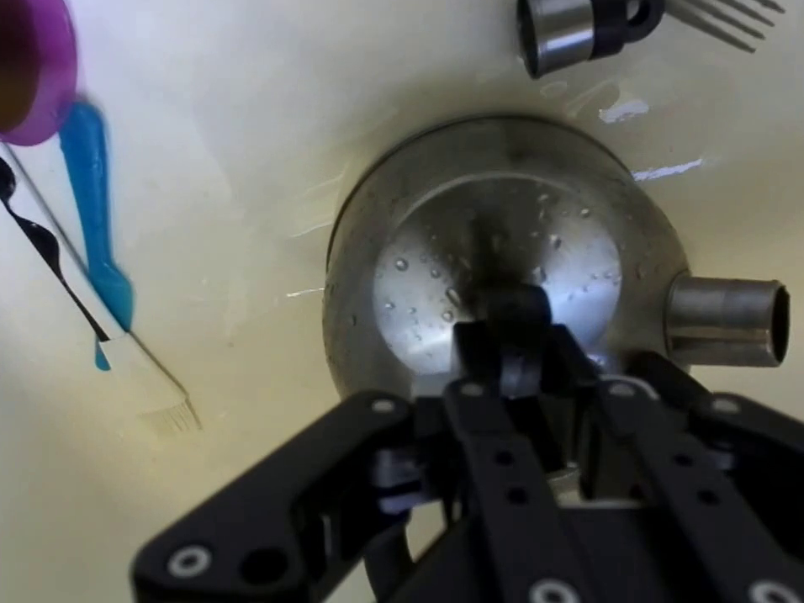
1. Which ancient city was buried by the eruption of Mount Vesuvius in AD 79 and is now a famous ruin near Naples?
The city was Pompeii.
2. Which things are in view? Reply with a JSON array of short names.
["round metal object with a short tube", "fork", "blue utensil", "black and white brush", "purple cup-like object", "black gripper"]
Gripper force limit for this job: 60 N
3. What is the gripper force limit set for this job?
60 N
4. Could you tell me the width of the spout at (729,320)? Tell me briefly.
Measured across, the spout at (729,320) comes to 4.4cm.
5. distance camera the white brush at (143,380)
Answer in a sentence.
The image puts the white brush at (143,380) at a depth of 40.2cm.
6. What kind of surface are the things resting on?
A smooth, wet, off-white surface
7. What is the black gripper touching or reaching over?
A round, shiny metal object
